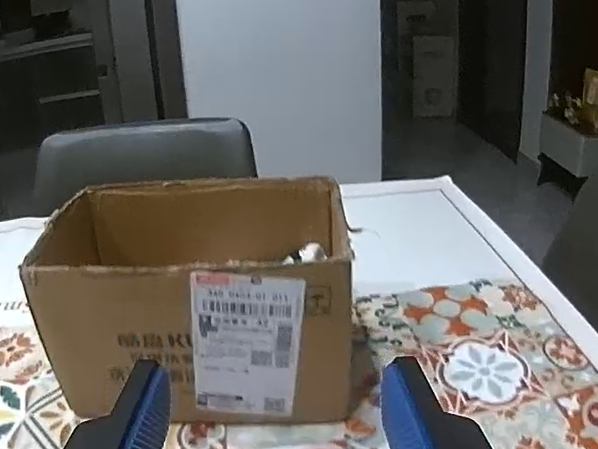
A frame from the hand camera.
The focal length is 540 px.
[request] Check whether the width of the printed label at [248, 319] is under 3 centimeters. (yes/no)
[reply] No
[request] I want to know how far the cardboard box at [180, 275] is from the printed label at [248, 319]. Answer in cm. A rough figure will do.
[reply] Just about 5 centimeters.
